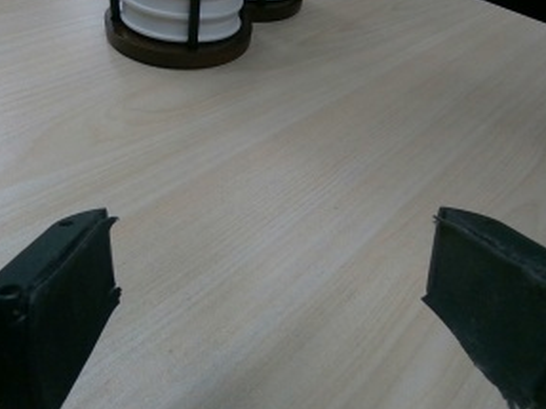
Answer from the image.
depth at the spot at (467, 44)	379 mm
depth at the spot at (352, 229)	197 mm
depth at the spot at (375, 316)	166 mm
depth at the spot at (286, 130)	243 mm
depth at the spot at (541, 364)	69 mm
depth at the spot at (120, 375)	132 mm
